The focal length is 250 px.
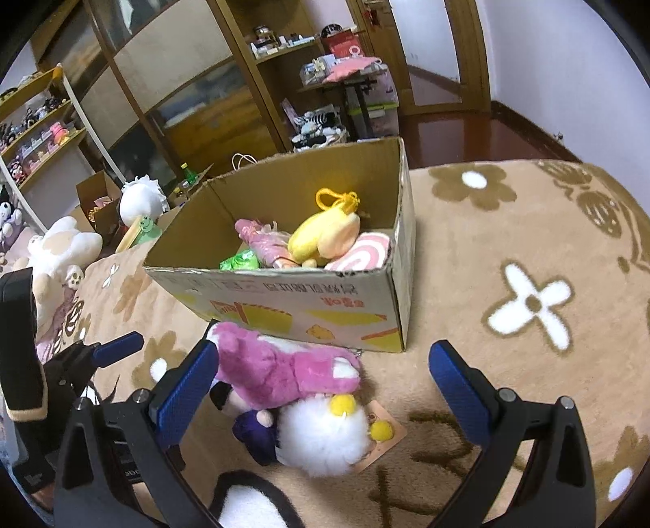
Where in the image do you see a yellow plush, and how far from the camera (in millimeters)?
[321, 236], 188 millimeters

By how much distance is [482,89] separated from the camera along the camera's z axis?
4.058 ft

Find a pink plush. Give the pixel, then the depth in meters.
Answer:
(276,374), 0.133 meters

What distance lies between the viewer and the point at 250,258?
0.886ft

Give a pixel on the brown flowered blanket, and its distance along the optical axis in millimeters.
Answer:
[528,301], 164 millimeters

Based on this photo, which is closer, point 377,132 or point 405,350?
point 405,350

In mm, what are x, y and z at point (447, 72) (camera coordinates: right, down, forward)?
(901, -1435, 1229)

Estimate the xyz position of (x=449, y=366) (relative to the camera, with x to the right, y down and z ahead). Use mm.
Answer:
(50, 39, 87)

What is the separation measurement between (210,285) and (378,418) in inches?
6.24

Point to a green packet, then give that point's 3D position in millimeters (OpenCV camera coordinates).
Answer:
(240, 260), at (-95, -11, 273)

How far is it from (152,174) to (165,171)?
0.144 metres

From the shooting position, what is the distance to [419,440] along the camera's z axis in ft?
0.454

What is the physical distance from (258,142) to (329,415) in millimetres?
1417

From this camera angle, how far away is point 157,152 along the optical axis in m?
1.268

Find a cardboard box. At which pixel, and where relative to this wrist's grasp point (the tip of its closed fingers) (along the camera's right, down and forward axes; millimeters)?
(309, 297), offset (-10, -21, 14)

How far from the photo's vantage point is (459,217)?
247mm

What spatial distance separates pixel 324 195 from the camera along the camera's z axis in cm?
25.4

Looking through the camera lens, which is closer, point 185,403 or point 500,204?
point 185,403

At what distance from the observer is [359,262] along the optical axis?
183 millimetres

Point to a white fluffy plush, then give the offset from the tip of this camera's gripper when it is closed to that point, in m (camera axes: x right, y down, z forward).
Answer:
[325,439], offset (0.000, 0.063, -0.007)

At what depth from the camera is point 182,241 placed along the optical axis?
0.256 m

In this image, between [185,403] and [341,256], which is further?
[341,256]

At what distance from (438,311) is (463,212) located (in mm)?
128
